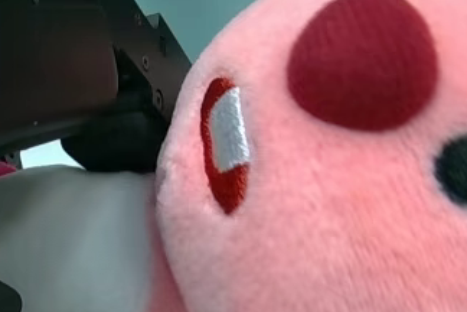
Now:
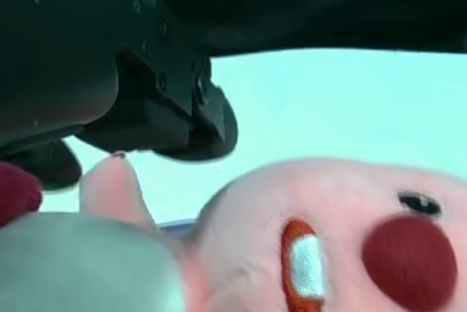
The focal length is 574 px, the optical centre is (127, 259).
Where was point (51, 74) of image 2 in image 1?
on the gripper
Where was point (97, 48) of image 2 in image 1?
on the gripper
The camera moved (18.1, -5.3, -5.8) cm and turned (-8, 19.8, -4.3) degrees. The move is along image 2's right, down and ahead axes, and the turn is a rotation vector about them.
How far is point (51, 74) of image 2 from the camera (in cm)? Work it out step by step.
Same point in image 1: it moves with the camera, so can't triangulate
Depth by eye ~ 7.7 cm
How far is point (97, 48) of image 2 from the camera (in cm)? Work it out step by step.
Same point in image 1: it moves with the camera, so can't triangulate
Depth by eye ~ 8.5 cm
